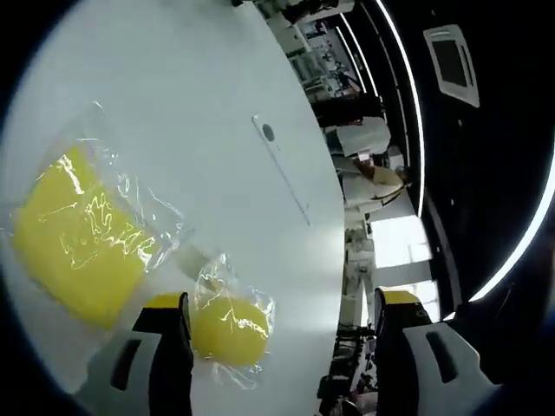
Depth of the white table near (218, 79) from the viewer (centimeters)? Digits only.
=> 22.6
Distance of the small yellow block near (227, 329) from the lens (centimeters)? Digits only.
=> 13.4
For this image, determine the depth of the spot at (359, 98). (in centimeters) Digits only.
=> 212.2
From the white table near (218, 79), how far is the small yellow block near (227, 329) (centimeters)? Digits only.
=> 33.0
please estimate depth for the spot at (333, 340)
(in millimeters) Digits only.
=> 546
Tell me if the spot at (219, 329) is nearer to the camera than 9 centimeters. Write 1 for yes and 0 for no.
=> 0
